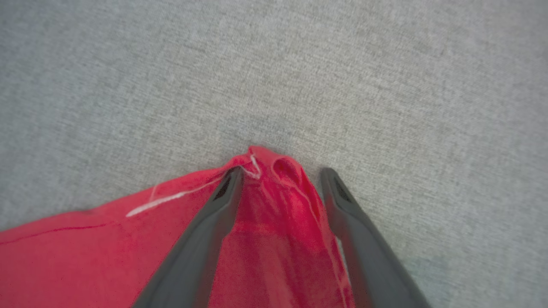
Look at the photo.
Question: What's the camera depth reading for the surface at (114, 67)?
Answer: roughly 12.4 centimetres

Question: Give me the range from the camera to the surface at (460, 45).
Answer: roughly 11.1 centimetres

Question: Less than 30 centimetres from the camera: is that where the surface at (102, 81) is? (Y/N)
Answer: Y

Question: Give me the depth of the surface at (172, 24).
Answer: roughly 12.2 centimetres

